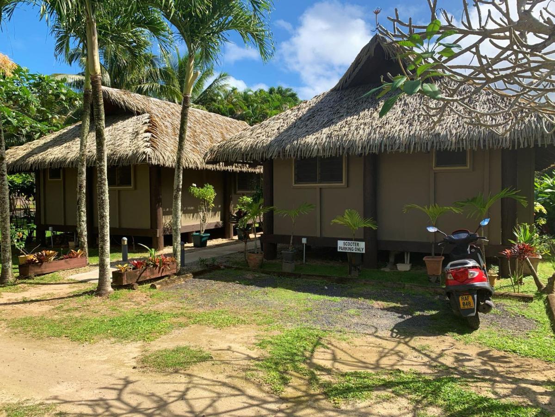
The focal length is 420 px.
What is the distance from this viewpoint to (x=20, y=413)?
9.81ft

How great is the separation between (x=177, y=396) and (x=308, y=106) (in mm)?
7728

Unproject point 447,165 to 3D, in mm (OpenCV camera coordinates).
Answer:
(3149, -793, 7703)

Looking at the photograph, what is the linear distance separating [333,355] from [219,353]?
1.12m

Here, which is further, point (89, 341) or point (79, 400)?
point (89, 341)

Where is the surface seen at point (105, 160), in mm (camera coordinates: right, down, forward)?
(-2755, -773, 6648)

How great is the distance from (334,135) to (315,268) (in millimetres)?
2679

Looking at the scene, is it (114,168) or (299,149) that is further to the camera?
(114,168)

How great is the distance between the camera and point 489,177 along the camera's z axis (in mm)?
7340

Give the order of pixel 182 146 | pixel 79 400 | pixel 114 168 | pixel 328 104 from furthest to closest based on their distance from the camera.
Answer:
pixel 114 168 → pixel 328 104 → pixel 182 146 → pixel 79 400

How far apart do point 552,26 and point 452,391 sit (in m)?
2.79

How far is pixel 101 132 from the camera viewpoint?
21.0 ft

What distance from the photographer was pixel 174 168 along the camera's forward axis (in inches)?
484

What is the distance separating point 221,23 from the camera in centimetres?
768

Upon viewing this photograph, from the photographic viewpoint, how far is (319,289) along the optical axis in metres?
6.90

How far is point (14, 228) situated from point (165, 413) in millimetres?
8294

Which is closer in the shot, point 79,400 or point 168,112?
point 79,400

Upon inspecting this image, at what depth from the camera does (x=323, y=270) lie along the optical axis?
26.8ft

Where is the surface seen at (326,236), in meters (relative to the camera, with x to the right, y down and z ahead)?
(1.05, 0.58, 8.83)

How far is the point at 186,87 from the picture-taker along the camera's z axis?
7.86m

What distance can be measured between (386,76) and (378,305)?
214 inches

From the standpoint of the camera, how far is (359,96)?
9.16 meters

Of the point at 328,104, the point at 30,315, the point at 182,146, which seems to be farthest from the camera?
the point at 328,104
